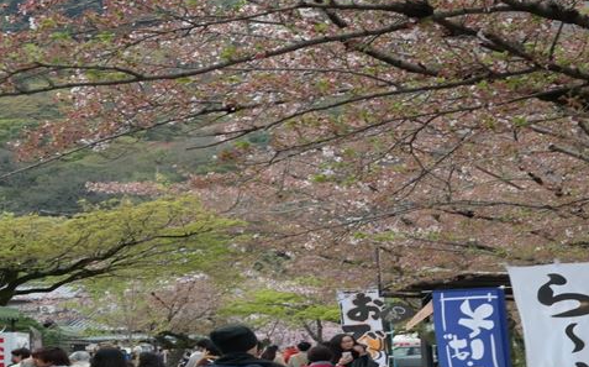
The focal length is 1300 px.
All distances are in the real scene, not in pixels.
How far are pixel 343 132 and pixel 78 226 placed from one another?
1870 centimetres

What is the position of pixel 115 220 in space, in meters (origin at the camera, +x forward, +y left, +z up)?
(26.42, 3.64, -0.75)

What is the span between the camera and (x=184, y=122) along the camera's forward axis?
8201 millimetres

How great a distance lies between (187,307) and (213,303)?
1.25 meters

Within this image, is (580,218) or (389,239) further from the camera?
(389,239)

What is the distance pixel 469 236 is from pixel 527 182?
2.59m

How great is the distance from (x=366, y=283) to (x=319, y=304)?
508 inches

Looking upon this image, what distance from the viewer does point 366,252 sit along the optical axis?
2601 cm

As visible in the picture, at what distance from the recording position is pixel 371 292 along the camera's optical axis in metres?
26.2

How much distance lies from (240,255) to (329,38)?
74.7ft

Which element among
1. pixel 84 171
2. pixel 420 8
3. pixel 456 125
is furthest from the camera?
pixel 84 171

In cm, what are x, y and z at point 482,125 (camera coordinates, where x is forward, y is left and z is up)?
(814, -117, 36)

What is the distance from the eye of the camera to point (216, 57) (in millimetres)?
8535

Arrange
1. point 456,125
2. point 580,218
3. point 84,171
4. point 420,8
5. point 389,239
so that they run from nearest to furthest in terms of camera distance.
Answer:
point 420,8, point 456,125, point 580,218, point 389,239, point 84,171

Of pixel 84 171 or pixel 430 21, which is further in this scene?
pixel 84 171

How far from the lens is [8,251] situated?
84.9ft

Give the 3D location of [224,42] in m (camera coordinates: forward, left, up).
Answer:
(8.55, 0.46, 0.92)

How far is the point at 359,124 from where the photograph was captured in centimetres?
814

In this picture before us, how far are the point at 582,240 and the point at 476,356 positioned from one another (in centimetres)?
201

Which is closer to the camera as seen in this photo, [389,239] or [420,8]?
[420,8]

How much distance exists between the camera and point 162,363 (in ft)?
60.2

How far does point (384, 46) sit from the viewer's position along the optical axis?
8285 millimetres

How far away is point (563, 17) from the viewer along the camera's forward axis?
291 inches
